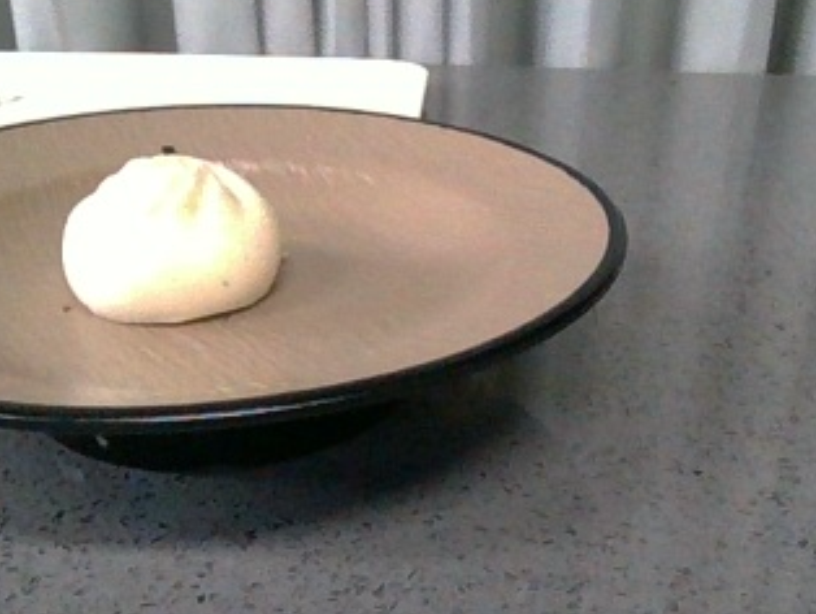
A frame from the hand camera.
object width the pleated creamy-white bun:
5.7 cm
